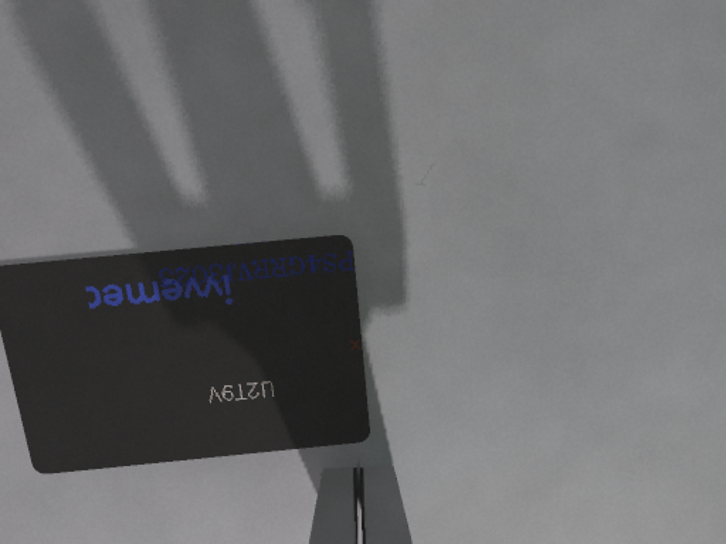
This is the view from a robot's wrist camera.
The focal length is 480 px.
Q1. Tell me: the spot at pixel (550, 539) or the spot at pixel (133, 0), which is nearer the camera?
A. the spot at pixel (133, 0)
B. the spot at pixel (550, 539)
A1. A

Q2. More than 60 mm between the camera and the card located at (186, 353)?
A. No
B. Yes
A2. B

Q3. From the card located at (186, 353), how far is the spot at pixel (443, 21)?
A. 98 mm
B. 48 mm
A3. A

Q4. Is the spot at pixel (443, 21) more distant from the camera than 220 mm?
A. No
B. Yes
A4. A

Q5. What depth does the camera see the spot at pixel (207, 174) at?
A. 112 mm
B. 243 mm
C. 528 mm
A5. A

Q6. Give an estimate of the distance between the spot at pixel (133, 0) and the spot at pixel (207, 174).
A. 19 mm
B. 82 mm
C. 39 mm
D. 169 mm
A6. C

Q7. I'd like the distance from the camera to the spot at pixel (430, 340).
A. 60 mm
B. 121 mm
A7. B

